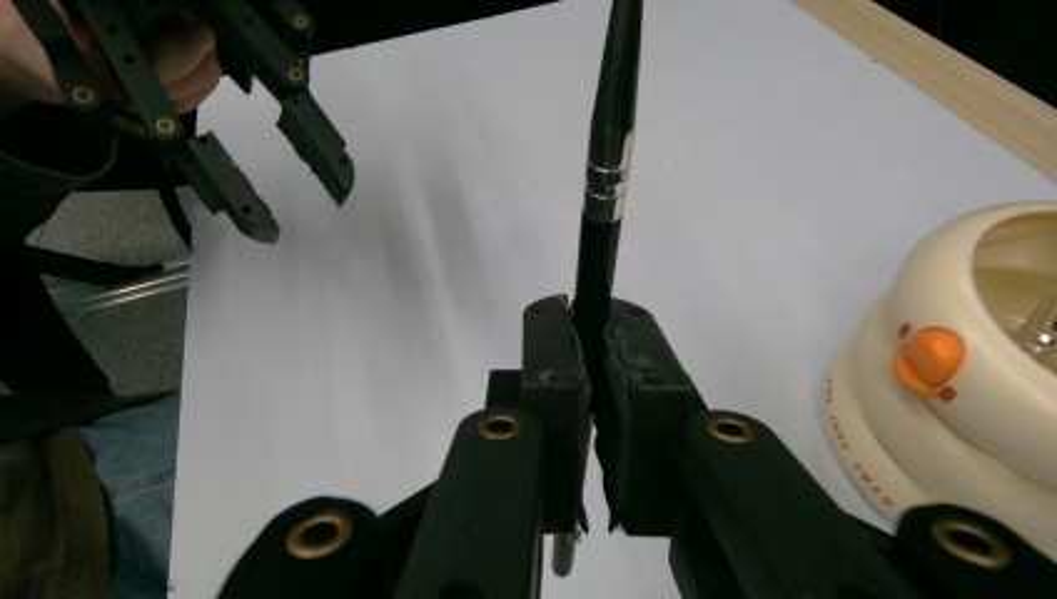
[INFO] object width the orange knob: 2.0 centimeters
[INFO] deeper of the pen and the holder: the holder
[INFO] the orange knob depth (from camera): 15.7 centimeters
